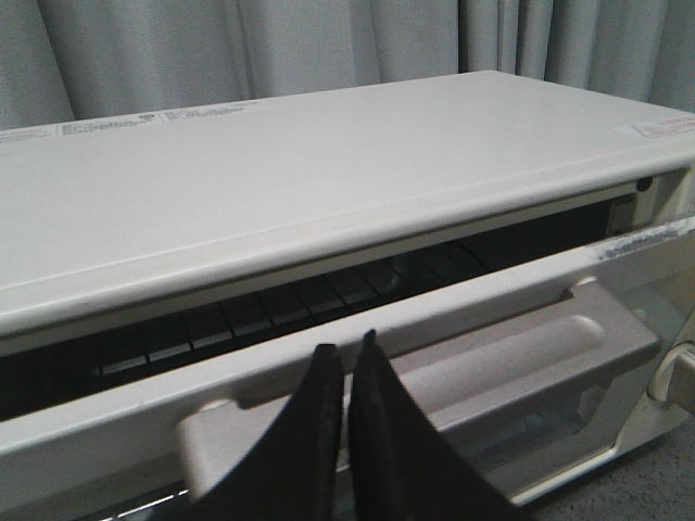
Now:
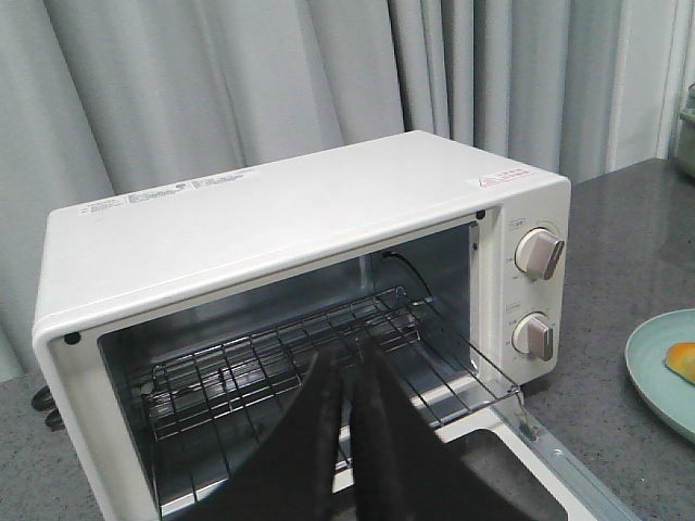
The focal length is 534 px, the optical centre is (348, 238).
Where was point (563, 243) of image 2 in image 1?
out of view
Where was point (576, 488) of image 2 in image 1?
out of view
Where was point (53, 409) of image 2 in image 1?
out of view
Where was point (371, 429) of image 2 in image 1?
on the gripper
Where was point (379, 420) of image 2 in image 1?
on the gripper
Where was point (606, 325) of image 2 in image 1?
out of view
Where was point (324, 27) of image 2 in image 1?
out of view
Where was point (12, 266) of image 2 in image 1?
out of view
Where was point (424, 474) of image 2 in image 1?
on the gripper
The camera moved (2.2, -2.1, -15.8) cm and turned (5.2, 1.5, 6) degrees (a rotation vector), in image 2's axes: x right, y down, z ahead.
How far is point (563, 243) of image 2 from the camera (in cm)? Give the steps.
Match in image 1: out of view, so can't triangulate
Estimated depth ≈ 37.7 cm
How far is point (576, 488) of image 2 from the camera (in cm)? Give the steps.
Match in image 1: out of view, so can't triangulate
Estimated depth ≈ 34.7 cm
